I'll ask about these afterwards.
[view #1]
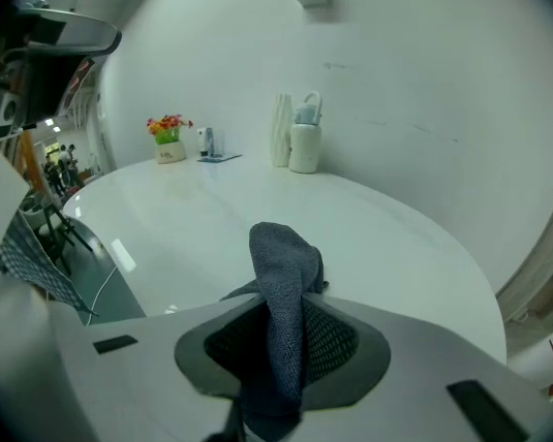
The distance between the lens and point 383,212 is 26.1 cm.
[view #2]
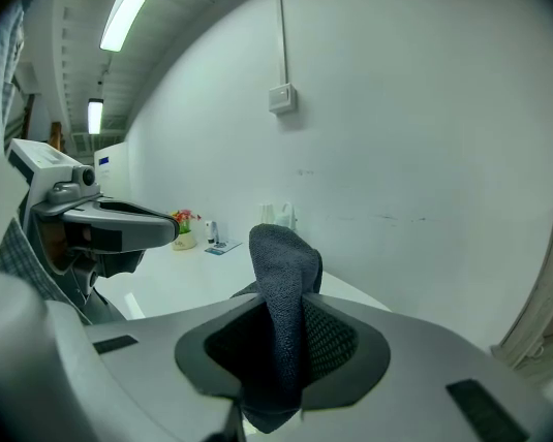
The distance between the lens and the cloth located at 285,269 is 10.8 cm.
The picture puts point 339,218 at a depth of 48.1 cm.
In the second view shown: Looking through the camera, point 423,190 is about 32.6 cm away.
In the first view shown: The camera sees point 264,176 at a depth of 39.7 cm.
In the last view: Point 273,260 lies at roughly 11.5 cm from the camera.
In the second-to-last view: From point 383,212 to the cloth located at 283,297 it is 26.7 cm.
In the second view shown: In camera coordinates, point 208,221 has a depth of 76.6 cm.
